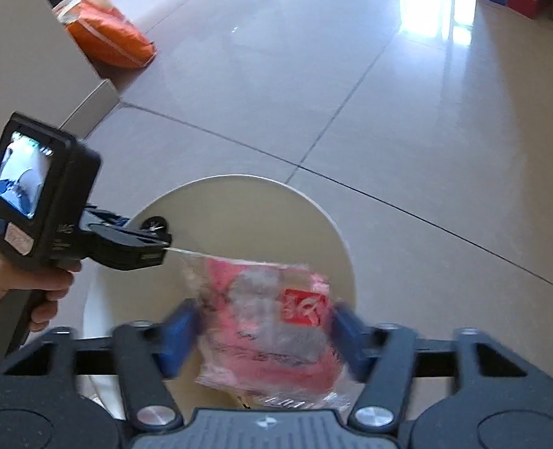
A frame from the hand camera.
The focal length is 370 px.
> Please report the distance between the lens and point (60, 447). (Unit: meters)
approximately 0.043 meters
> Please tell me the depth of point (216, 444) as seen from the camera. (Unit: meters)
approximately 0.051 meters
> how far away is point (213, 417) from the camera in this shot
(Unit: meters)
approximately 0.058 meters
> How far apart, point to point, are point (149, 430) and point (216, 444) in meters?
approximately 0.012 meters
